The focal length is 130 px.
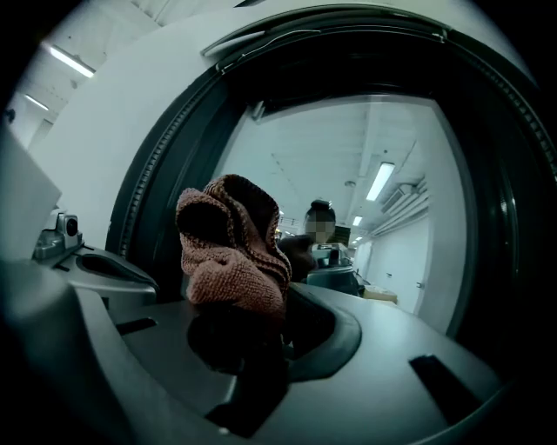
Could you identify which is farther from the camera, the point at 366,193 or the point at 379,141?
the point at 366,193

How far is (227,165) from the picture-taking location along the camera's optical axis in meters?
0.435

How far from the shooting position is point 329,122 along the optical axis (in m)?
1.427

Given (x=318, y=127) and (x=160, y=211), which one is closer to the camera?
(x=160, y=211)

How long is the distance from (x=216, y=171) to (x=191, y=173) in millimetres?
87

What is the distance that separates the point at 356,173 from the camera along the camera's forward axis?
6.990 ft

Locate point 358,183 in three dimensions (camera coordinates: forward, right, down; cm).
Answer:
(230.8, 154.9, -72.0)

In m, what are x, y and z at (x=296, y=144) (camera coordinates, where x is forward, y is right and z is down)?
(2.008, 0.288, -1.265)

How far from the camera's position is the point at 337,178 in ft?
8.224

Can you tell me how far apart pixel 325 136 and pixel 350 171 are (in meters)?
0.856

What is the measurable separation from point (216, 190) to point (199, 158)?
369 mm

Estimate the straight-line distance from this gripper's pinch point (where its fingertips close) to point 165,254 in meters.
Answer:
0.348

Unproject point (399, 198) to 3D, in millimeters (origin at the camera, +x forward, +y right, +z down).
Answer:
(2094, 2443, -444)

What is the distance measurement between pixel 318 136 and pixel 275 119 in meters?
1.567

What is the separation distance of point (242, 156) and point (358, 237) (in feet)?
17.245

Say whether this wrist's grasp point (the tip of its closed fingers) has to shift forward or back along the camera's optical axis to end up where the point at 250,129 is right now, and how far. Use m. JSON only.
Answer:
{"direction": "forward", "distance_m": 0.397}

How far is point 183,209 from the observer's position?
0.200 feet

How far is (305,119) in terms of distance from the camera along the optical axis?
1.504 metres

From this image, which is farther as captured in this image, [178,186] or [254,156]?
[254,156]

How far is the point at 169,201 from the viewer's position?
0.915 feet

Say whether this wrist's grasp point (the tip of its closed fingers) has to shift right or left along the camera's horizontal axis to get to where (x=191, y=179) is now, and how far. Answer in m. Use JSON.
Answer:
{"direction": "left", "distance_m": 0.242}

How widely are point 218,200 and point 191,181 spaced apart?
1.148 ft

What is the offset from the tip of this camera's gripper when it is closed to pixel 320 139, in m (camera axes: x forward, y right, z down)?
(1.642, 0.632, -1.272)

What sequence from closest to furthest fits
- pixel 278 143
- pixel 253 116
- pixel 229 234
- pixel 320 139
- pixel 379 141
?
1. pixel 229 234
2. pixel 253 116
3. pixel 379 141
4. pixel 320 139
5. pixel 278 143

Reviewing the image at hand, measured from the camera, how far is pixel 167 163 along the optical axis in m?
0.254

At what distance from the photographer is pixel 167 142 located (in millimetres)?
237

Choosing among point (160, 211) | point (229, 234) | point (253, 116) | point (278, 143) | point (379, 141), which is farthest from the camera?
point (278, 143)
